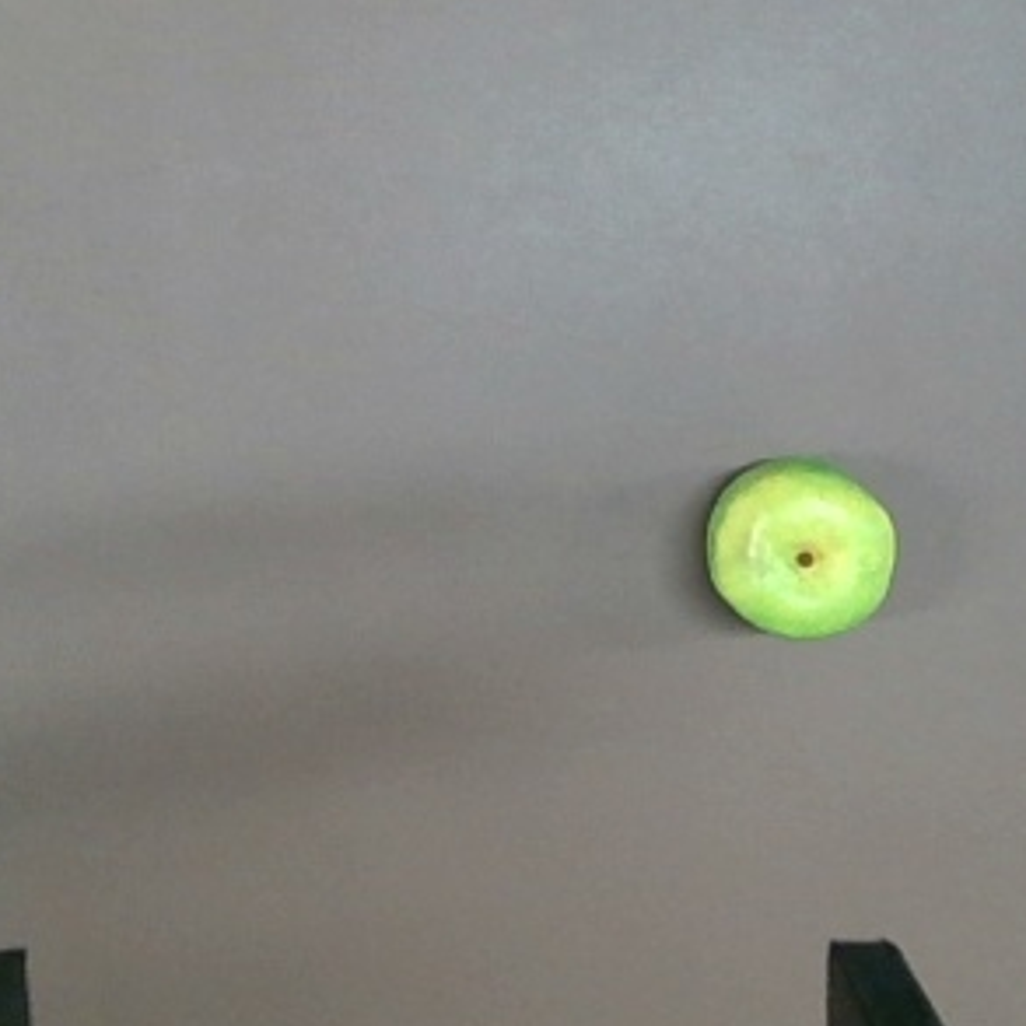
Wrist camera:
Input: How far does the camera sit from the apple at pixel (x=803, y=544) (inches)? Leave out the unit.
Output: 22.7
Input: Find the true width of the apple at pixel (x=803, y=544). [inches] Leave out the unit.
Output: 3.1
